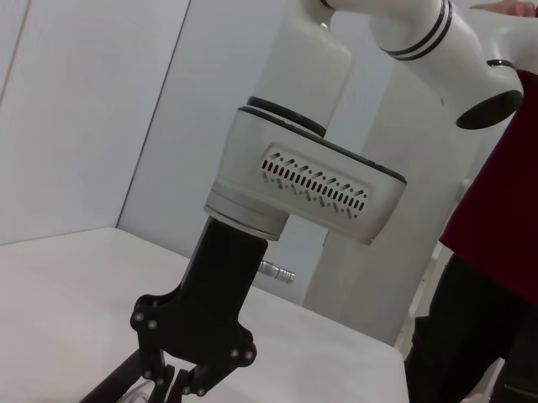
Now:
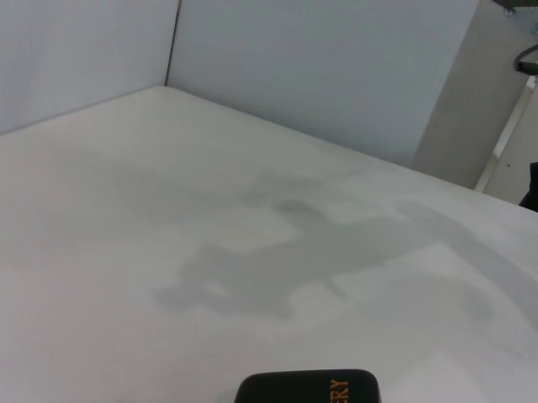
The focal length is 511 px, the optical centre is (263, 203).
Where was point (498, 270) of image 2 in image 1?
[336, 372]
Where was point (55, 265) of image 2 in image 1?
[12, 327]
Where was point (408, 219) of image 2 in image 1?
[280, 333]
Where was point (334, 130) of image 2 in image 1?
hidden
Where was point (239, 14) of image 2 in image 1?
[178, 182]
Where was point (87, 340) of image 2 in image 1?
[26, 366]
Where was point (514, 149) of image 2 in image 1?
[426, 309]
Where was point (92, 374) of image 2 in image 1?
[26, 382]
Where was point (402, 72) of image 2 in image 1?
[293, 230]
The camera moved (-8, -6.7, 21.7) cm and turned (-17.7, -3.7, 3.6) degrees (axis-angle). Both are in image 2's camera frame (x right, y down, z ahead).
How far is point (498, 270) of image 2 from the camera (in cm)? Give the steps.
Match in image 1: (336, 372)
Lens distortion: small
With the camera's turn undone = (336, 372) rotated by (17.7, 3.7, -3.6) degrees = (371, 204)
Disparity in x = 371 - 498 = -127 px
Pixels from centre = 371 - 263 = 108 px
Depth = (focal length · move right - pixels from centre · move ahead) / disparity = (511 · (-8) - 108 · 21.7) / (-127) = (-4088 - 2343.6) / (-127) = -6431.6 / (-127) = 50.6 cm
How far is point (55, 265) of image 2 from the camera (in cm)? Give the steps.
Match in image 1: (12, 327)
Lens distortion: small
With the camera's turn undone = (12, 327) rotated by (17.7, 3.7, -3.6) degrees = (61, 179)
Disparity in y = 179 - 265 = -86 px
Pixels from centre = 179 - 203 = -24 px
Depth = (focal length · move down - pixels from centre · move ahead) / disparity = (511 · (-6.7) - (-24) · 21.7) / (-86) = (-3423.7 - (-520.8)) / (-86) = -2902.9 / (-86) = 33.8 cm
